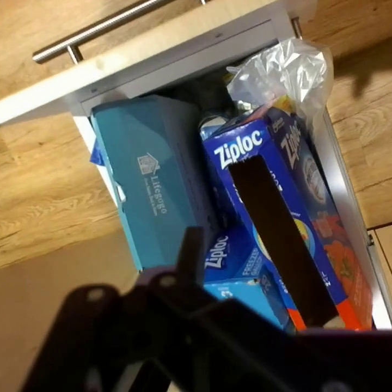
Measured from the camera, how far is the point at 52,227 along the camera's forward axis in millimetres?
1172

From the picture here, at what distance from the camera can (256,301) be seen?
0.381 m

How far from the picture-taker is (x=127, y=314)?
112 millimetres

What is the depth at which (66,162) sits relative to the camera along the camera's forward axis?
1.093m

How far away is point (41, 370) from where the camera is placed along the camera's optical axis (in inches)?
3.37

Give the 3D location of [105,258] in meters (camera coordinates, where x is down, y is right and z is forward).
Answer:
(0.137, -0.196, 0.892)

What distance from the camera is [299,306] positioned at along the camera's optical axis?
0.365 metres

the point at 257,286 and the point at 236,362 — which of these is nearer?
the point at 236,362

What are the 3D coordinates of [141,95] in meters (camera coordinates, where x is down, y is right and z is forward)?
(-0.103, -0.055, 0.419)

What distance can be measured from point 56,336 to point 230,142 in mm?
250

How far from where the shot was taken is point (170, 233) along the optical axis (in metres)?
0.435

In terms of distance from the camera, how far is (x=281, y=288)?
378 millimetres

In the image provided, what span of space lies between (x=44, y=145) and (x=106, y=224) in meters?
0.260

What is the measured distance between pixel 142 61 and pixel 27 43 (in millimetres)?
837

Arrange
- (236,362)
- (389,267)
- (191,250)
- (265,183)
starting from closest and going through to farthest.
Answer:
1. (236,362)
2. (191,250)
3. (265,183)
4. (389,267)

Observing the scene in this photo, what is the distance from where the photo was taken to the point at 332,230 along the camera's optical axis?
372 mm

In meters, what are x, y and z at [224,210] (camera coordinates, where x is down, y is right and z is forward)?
(0.018, 0.036, 0.499)

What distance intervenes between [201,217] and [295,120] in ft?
0.527

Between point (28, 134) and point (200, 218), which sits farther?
point (28, 134)

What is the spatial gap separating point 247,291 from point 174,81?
21.8 centimetres

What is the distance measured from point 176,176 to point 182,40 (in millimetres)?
186

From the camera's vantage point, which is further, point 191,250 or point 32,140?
point 32,140

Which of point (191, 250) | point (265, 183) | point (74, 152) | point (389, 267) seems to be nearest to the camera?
point (191, 250)
